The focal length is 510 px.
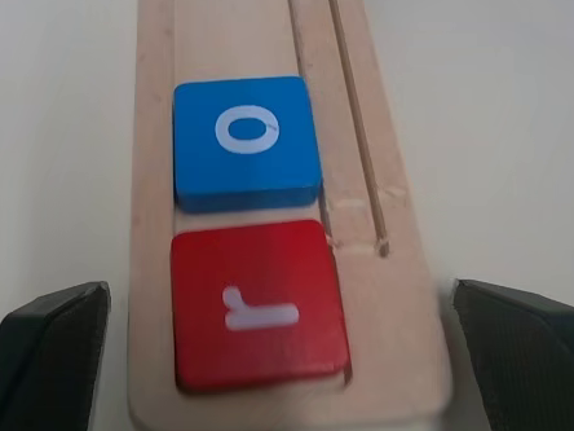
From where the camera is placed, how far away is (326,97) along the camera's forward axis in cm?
12.6

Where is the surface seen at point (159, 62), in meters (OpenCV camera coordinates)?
(-0.033, -0.039, 0.130)

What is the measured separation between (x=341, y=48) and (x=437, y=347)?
7.9 centimetres

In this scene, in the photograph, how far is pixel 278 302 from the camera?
3.59 inches

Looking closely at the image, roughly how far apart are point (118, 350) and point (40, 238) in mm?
33

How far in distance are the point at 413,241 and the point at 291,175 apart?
0.03 m

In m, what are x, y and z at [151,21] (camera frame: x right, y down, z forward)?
(-0.037, -0.052, 0.138)

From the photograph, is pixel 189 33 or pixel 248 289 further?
pixel 189 33

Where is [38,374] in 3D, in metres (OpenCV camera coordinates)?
(-0.034, 0.022, 0.065)

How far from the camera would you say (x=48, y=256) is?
10.7 cm

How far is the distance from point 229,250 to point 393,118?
6.0 cm

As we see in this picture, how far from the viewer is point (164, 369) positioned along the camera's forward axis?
89 millimetres

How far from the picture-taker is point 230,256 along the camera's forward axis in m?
0.10

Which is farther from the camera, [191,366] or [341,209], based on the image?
[341,209]

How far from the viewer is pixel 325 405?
8.9cm

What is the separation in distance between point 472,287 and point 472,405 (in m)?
0.02

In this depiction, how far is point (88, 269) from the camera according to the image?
0.347 ft

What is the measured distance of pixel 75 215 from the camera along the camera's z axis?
0.11 m

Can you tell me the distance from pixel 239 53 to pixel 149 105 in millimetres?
29

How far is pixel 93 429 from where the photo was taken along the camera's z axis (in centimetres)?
8.9
